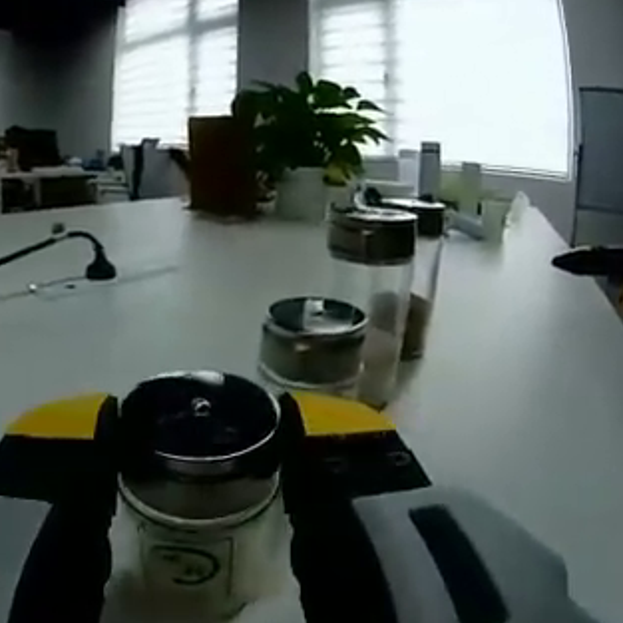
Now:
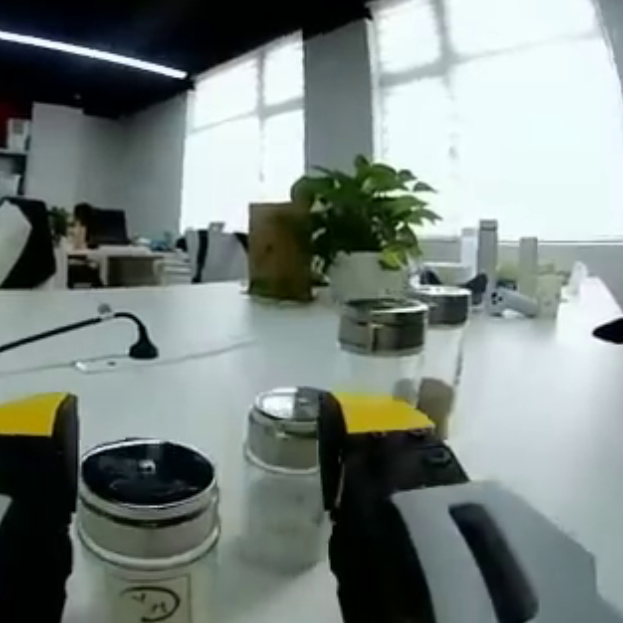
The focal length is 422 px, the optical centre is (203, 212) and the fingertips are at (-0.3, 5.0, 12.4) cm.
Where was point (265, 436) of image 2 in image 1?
[282, 351]
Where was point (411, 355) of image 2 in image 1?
[400, 265]
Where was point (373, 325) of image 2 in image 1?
[365, 231]
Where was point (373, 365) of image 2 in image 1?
[364, 273]
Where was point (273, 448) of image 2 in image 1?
[293, 363]
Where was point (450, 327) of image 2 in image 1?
[429, 240]
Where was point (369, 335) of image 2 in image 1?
[361, 242]
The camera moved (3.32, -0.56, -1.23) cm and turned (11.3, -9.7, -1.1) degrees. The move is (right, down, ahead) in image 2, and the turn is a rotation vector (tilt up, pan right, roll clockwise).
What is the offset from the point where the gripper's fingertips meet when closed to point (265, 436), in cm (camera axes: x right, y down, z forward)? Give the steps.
Match in image 1: (282, 351)
Lens distortion: large, but it mostly cancels out here
Without the rotation = (282, 351) rotated by (-11.3, 9.7, 1.1) degrees = (367, 464)
Parallax in x = 367 - 265 = 102 px
Pixels from centre = 367 - 203 = 164 px
Depth = (focal length × move right - pixels from centre × move ahead) / parallax = (422 × 3.32 - 164 × (-1.23)) / 102 = (1401.04 - (-201.72)) / 102 = 1602.76 / 102 = 15.7 cm
Right of the camera ≈ 2.6 cm
Down from the camera ≈ 9.4 cm
Offset = (right, down, depth) - fingertips = (2.6, 9.4, 15.7) - (-0.3, 5.0, 12.4) = (2.9, 4.4, 3.3) cm
If I closed now, would that point be between the fingertips? no
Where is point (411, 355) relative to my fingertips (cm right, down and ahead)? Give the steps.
Match in image 1: (400, 265)
Lens distortion: too large to triangulate
Depth ≈ 20.3 cm
Right of the camera ≈ 11.4 cm
Down from the camera ≈ 7.9 cm
Offset = (right, down, depth) - fingertips = (11.4, 7.9, 20.3) - (-0.3, 5.0, 12.4) = (11.7, 2.9, 7.9) cm
If I closed now, would that point be between the fingertips? no
